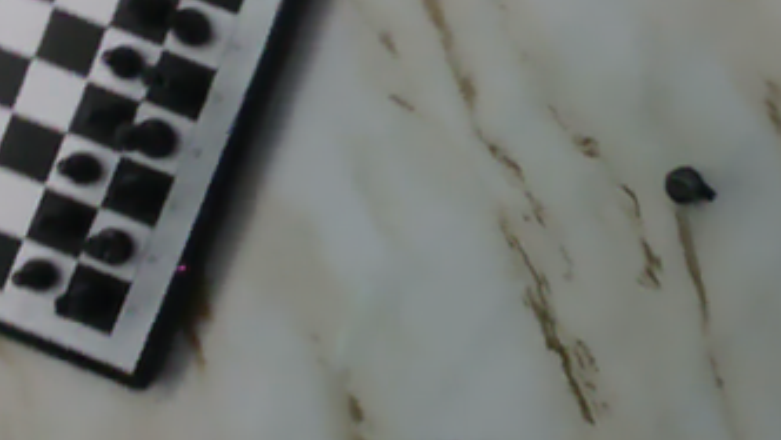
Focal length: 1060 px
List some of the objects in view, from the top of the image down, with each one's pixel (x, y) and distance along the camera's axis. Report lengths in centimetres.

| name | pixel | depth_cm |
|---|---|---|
| black chess piece | [191, 27] | 40.5 |
| black chess piece | [123, 62] | 40.2 |
| black chess piece | [154, 140] | 40.6 |
| black chess piece | [81, 168] | 40.6 |
| black chess piece | [685, 184] | 41.5 |
| black chess piece | [111, 245] | 40.7 |
| black chess piece | [41, 274] | 40.9 |

